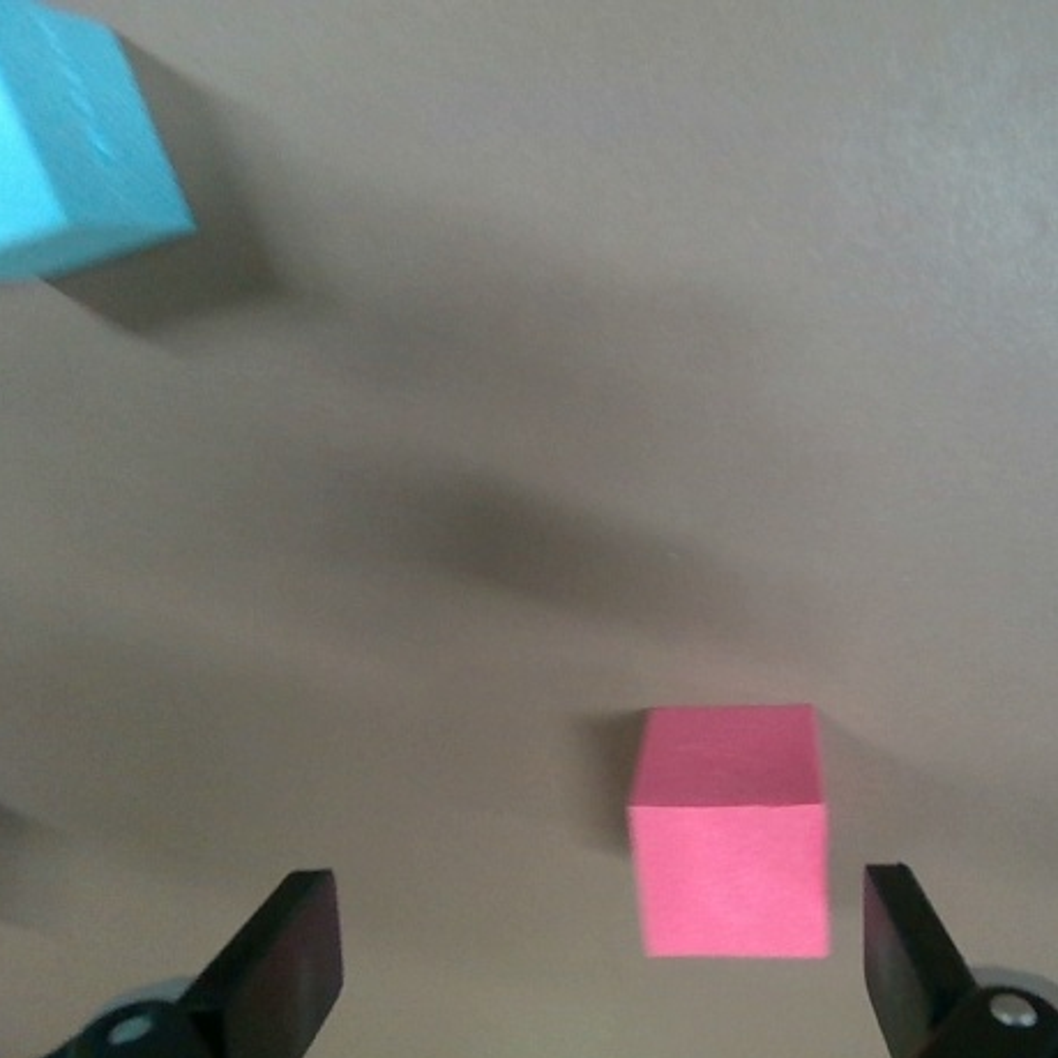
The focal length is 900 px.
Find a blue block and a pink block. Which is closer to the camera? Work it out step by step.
Blue block: pixel (44, 167), depth ≈ 22.3 cm
Pink block: pixel (727, 812), depth ≈ 26.8 cm
Compare the depths: 22.3 < 26.8
Closer: blue block
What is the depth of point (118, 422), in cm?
30.8
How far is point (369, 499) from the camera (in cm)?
30.9
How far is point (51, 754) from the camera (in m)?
0.36
